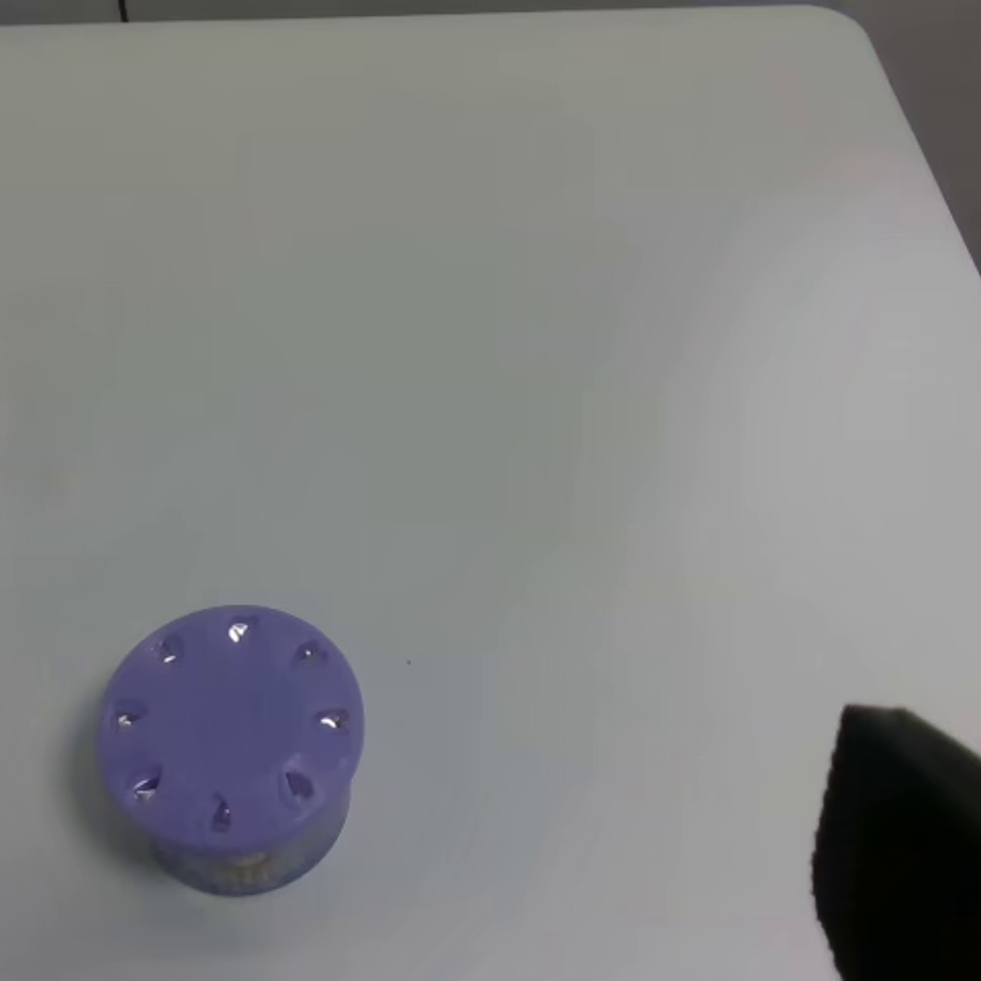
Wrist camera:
Is the breadth of the purple tub smaller than 4 centimetres? True or false?
Answer: false
If I'm looking through this camera, how far away is the purple tub? I need it in centimetres. No need to be exact. Say it as you would aloud.
Answer: thirty-five centimetres
